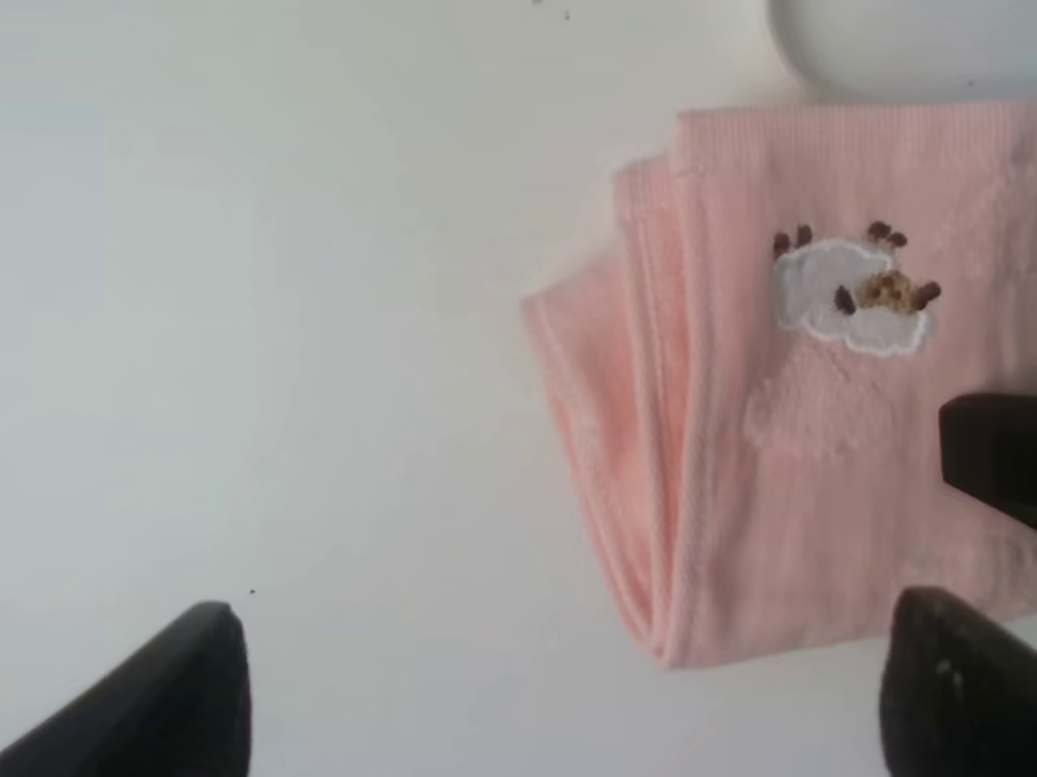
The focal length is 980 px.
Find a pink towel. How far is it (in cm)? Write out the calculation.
Location: (819, 275)
Edges: (779, 111), (789, 648)
Size in pixels = √((789 - 779)² + (648 - 111)²) = 537 px
True size ≈ 14.3 cm
Depth = focal length × true size / size in pixels = 980 × 14.3 / 537 = 26.1 cm
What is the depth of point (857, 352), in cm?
25.6
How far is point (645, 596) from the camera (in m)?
0.286
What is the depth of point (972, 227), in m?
0.251
